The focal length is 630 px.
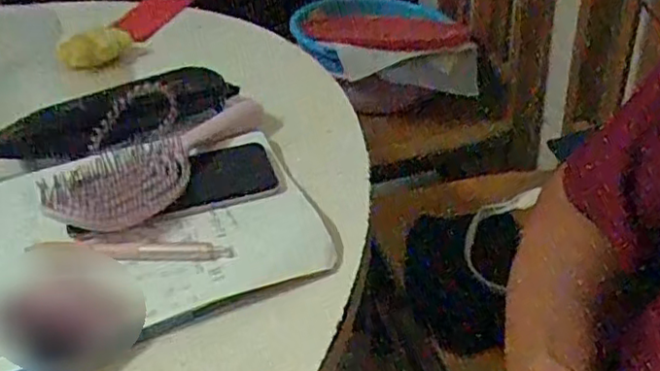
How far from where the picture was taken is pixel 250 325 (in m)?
0.393

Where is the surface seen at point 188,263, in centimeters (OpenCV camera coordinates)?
(-9.5, 5.3, 42.2)

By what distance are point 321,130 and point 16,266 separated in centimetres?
27.9

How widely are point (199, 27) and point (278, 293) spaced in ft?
1.765

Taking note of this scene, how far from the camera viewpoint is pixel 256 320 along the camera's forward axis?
0.397m

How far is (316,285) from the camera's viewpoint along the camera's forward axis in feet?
1.369

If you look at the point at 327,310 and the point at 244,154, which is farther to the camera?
the point at 244,154

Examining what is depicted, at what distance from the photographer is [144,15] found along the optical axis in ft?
2.469

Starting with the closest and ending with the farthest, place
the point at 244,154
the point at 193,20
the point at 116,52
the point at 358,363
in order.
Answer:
the point at 358,363 < the point at 244,154 < the point at 116,52 < the point at 193,20

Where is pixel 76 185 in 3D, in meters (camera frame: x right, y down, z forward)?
(-0.181, 0.000, 0.448)

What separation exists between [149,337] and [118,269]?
0.193 ft

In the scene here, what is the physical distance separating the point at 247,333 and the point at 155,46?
0.527 metres

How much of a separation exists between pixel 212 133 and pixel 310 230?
15.1cm

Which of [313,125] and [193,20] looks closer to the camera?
[313,125]

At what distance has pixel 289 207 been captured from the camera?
1.543 feet

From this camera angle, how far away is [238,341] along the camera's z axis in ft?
1.264

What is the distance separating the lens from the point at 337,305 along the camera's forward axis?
0.401 meters

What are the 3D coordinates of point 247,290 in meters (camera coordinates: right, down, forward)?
(-0.054, 0.069, 0.408)

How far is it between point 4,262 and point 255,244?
177 millimetres

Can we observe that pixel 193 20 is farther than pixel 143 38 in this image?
Yes

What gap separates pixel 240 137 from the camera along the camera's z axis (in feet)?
1.800

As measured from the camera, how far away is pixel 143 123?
552 millimetres

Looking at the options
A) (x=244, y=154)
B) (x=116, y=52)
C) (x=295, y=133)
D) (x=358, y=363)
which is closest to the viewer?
(x=358, y=363)
